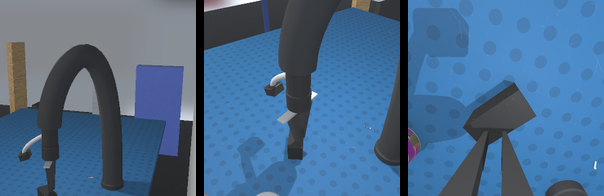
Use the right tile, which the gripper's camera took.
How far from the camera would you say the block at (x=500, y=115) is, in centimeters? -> 12.9cm
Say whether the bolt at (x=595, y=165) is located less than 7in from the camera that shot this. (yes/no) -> no
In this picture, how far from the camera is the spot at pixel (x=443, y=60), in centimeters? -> 15.6cm
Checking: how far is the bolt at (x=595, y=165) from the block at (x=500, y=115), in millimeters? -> 251mm
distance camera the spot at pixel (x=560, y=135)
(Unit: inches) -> 8.0in
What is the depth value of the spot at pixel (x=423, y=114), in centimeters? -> 18.2cm
